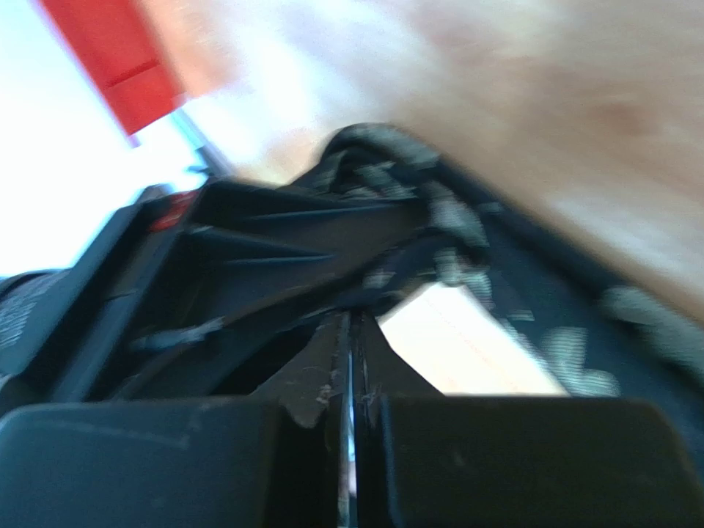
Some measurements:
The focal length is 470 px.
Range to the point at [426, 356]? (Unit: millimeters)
approx. 281mm

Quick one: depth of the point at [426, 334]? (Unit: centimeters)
approx. 25.6cm

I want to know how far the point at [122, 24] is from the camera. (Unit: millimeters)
approx. 449mm

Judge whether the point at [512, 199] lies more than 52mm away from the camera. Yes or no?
yes

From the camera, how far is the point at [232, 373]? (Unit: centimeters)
approx. 13.6cm

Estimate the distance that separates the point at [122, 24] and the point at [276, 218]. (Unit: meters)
approx. 0.403m

